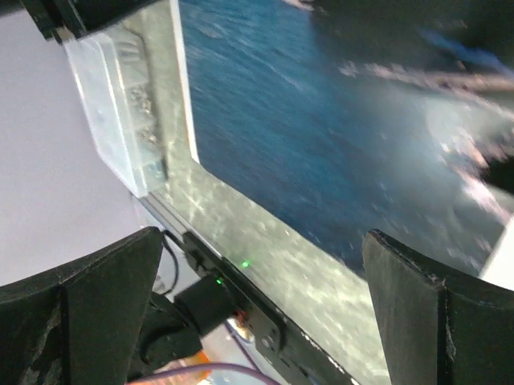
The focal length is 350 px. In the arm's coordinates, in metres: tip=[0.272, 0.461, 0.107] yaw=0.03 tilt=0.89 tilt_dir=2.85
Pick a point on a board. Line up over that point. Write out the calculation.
Board: pixel (381, 108)
Where the gripper would land: (384, 165)
Offset right in the image: about -0.008 m
Offset up in the image: about 0.031 m
Image right, in the arm's axes = (cos(yaw), sin(yaw)) = (cos(0.03), sin(0.03)) = (1.000, 0.030)
Image up, in the arm's axes = (-sin(yaw), cos(yaw)) = (-0.030, 1.000)
Move = offset right * image right + offset up * image up = -0.008 * (1.000, 0.030) + 0.031 * (-0.030, 1.000) = (-0.009, 0.031) m
New position = tip + move = (0.272, 0.461) + (-0.009, 0.031) = (0.263, 0.492) m
Distance to move = sqrt((-0.009)^2 + 0.031^2) = 0.032 m
Lined up to begin with (within 0.02 m)? 0.032 >= 0.02, so no
